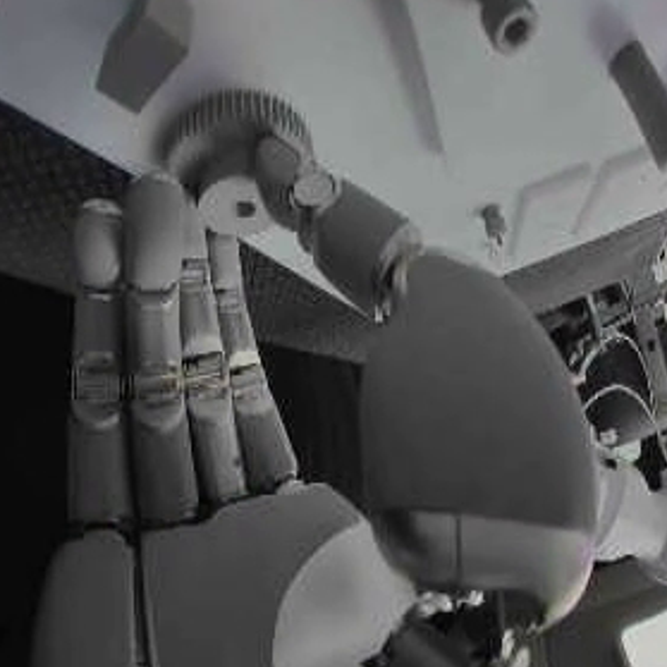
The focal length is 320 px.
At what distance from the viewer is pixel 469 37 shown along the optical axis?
0.076m

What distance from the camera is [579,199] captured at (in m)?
0.194

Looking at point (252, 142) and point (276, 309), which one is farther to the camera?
point (276, 309)

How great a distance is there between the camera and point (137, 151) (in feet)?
0.334

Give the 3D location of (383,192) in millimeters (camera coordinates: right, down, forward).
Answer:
(27, -60, 164)

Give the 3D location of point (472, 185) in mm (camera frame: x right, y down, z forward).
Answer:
(81, -67, 168)

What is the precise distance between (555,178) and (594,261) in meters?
0.313

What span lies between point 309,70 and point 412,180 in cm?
8.2

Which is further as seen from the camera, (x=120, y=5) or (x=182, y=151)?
(x=182, y=151)

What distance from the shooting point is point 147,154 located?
105 mm

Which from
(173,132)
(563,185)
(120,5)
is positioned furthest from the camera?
(563,185)

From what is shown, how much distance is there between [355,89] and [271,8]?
0.133 ft

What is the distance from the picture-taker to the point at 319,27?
0.258ft

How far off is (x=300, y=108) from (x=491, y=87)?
73 mm

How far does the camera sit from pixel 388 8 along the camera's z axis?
0.076m

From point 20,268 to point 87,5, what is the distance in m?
0.165

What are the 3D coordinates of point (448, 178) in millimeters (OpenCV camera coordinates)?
(63, -66, 160)

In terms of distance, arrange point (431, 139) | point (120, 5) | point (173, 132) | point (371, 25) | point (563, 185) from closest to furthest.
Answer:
point (120, 5)
point (371, 25)
point (173, 132)
point (431, 139)
point (563, 185)

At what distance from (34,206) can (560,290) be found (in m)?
0.677

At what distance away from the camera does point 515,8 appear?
0.176ft

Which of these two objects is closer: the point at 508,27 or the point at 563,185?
the point at 508,27

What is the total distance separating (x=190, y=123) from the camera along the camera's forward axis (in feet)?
0.317

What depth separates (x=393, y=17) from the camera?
0.079m
